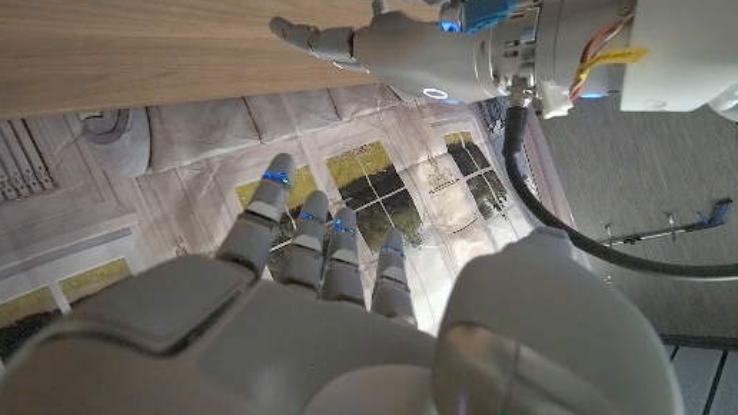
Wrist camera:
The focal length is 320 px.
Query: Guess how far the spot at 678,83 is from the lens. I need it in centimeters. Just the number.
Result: 14.5
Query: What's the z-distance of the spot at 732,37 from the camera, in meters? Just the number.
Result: 0.128
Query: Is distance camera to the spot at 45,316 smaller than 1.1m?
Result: yes
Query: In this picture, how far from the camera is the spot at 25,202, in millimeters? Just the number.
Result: 497
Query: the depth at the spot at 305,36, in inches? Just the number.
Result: 10.7
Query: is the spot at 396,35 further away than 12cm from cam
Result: yes
